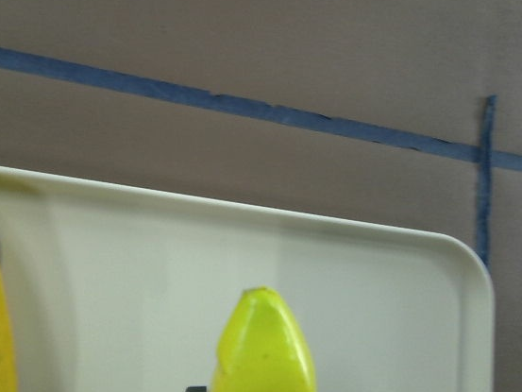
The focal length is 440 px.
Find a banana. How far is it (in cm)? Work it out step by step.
Location: (264, 361)
Endpoints: (218, 344), (306, 344)
Size in pixels = 306 - 218 = 88 px
True size: about 2.6 cm
Depth = focal length * true size / size in pixels = 440 * 2.6 / 88 = 13.0 cm
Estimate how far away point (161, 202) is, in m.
0.213
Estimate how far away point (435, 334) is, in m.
0.239
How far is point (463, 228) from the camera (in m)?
0.252
